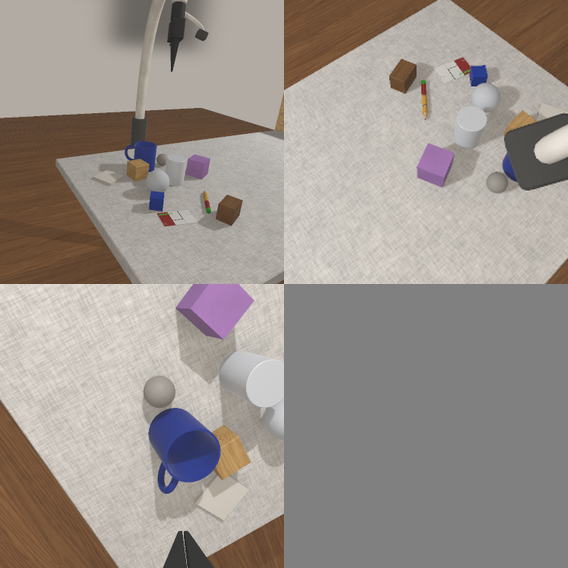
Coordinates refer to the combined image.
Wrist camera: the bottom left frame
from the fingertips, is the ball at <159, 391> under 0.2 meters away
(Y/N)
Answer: N
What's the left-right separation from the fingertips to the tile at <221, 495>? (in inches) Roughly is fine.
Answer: Right 4 inches
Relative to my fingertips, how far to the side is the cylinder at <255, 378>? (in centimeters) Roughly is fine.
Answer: Right 11 centimeters
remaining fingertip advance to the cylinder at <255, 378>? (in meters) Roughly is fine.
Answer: 0.28 meters
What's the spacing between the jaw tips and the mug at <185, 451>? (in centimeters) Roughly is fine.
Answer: 35 centimeters
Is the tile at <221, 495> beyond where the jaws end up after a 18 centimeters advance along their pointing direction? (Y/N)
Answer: Y
